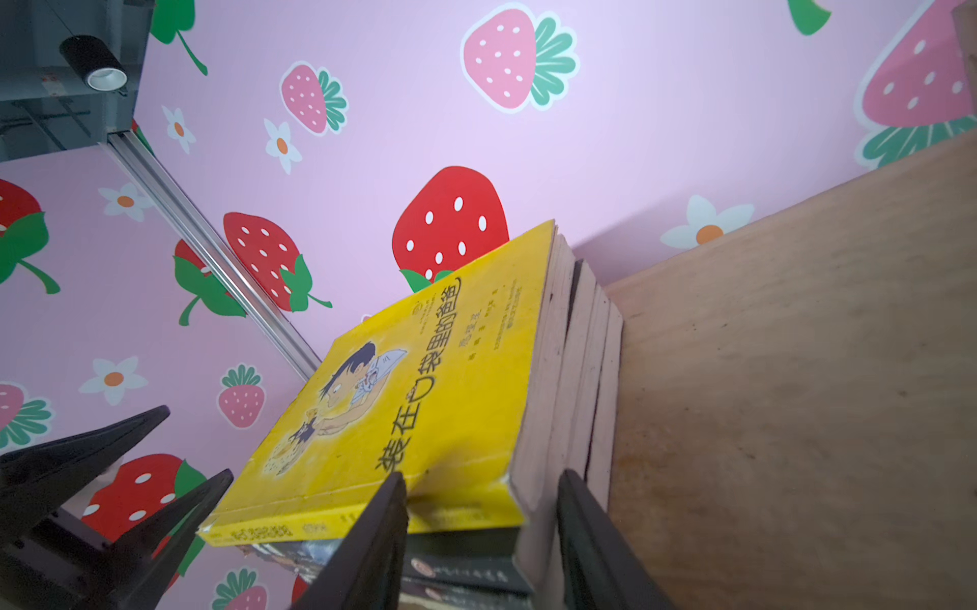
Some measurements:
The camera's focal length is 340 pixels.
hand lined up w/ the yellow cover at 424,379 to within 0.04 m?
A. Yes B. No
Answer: A.
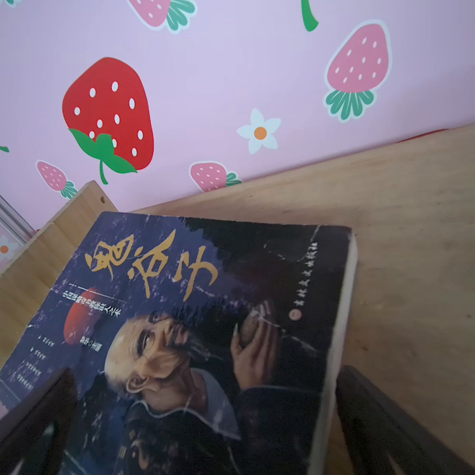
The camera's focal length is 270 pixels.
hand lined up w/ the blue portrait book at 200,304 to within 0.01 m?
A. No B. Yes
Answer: A.
